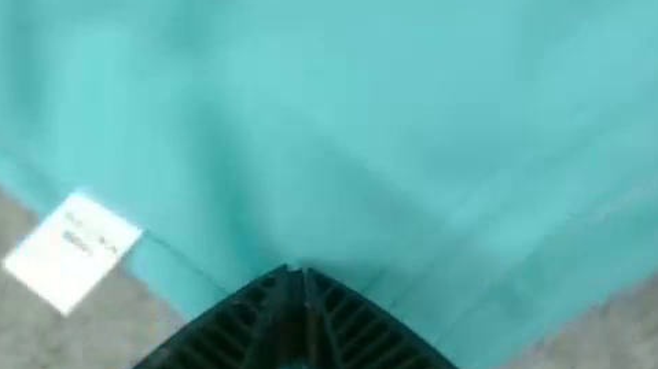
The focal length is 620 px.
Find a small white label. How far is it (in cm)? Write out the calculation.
Position in the image: (72, 250)
Edges: (42, 220), (102, 278)
Apparent span = sqrt((102 - 42)**2 + (278 - 220)**2) = 83 px
Physical span ~ 2.1 cm
Distance = focal length * physical span / apparent span = 620 * 2.1 / 83 = 15.7 cm
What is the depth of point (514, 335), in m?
0.16
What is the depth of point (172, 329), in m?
0.17
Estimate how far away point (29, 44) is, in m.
0.14
